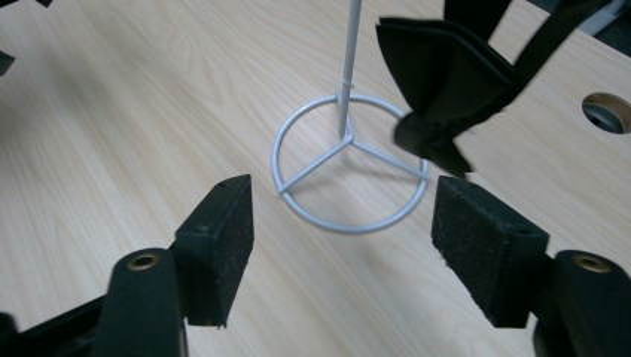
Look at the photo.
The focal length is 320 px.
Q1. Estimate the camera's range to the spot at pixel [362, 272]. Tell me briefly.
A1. 0.24 m.

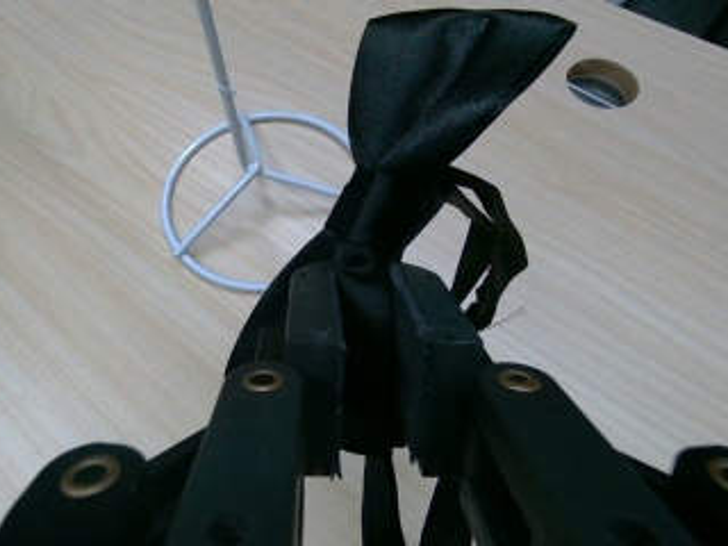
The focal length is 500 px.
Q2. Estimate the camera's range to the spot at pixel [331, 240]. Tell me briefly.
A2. 0.10 m.

